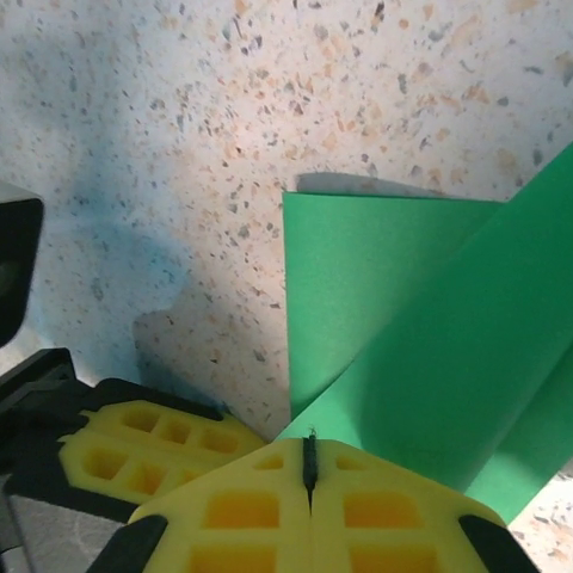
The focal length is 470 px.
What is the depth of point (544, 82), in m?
0.076
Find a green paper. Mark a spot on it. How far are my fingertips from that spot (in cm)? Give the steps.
Where the fingertips would meet: pixel (311, 464), depth ≈ 9.3 cm
Green paper: pixel (498, 321), depth ≈ 8.3 cm
Ahead = object depth - fingertip depth = 8.3 - 9.3 = -1.0 cm
Right of the fingertips ≈ 3.3 cm
Down from the fingertips ≈ -2.9 cm
Total distance = √(ahead² + right² + down²) = √((-1.0)² + 3.3² + (-2.9)²) = 4.5 cm
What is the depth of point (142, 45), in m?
0.130
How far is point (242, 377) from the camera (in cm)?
13.9
